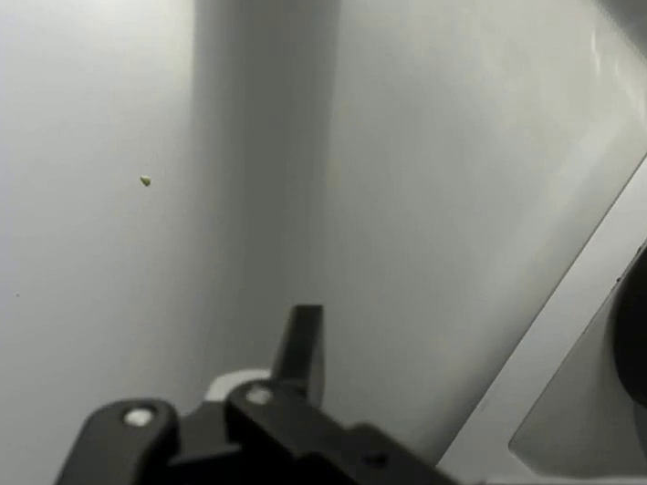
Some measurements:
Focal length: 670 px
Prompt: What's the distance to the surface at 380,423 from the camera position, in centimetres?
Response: 42.3 centimetres.

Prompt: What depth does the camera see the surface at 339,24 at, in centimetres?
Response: Roughly 34.4 centimetres from the viewpoint.

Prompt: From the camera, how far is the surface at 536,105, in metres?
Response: 0.396 metres from the camera.

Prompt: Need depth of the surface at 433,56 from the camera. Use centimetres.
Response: About 36.6 centimetres.

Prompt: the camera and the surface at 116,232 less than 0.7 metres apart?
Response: Yes

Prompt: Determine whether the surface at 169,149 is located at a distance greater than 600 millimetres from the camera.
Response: No

